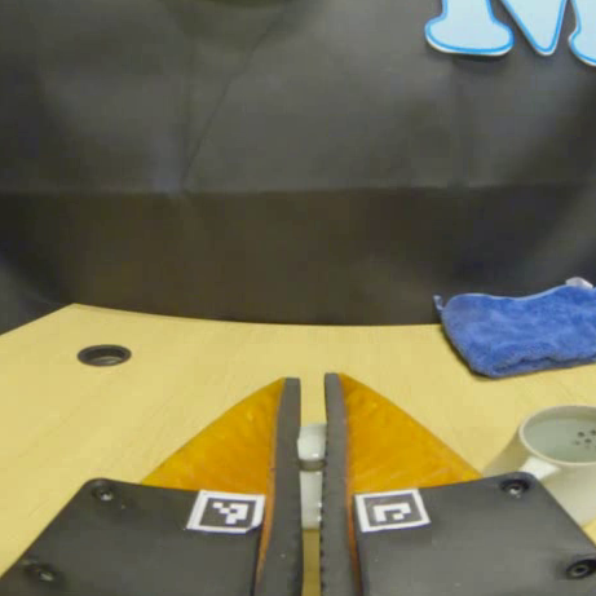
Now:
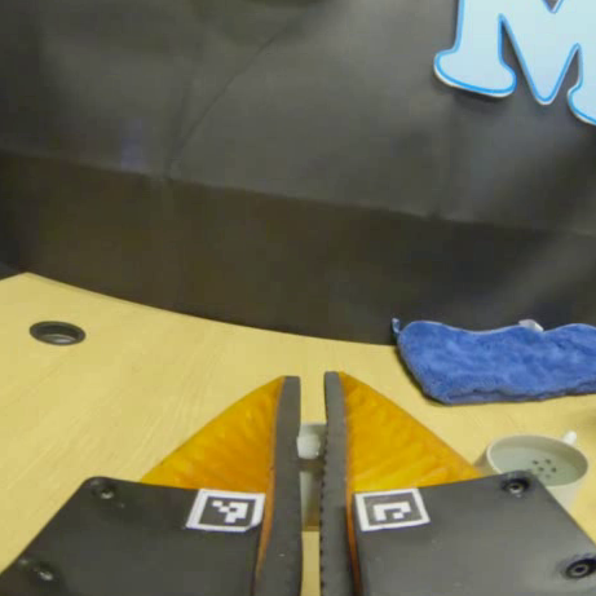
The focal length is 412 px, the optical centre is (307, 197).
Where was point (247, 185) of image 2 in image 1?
[264, 185]
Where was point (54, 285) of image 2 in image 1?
[100, 311]
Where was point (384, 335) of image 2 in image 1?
[428, 314]
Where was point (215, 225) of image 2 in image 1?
[241, 229]
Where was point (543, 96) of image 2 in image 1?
[544, 47]
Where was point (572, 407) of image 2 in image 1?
out of view
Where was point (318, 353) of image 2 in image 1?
[361, 341]
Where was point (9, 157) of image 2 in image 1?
[33, 195]
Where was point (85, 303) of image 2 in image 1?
[130, 324]
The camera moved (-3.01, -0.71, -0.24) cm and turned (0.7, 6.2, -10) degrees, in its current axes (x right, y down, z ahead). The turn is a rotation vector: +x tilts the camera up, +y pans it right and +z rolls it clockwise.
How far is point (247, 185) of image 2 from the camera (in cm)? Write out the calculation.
In image 1: (264, 185)
Lens distortion: small
Corrected for the turn = (264, 185) rotated by (-0.7, -6.2, 10) degrees = (221, 179)
Shift in x = 221 - 247 = -26 px
Pixels from centre = 221 - 307 = -86 px
Depth = (focal length * move right - pixels from centre * move ahead) / shift = (412 * (-3.01) - (-86) * (-0.24)) / (-26) = (-1240.12 - 20.64) / (-26) = -1260.76 / (-26) = 48.5 cm
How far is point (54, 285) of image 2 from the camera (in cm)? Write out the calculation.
In image 1: (100, 311)
Lens distortion: too large to triangulate
Estimated depth ~ 49.3 cm
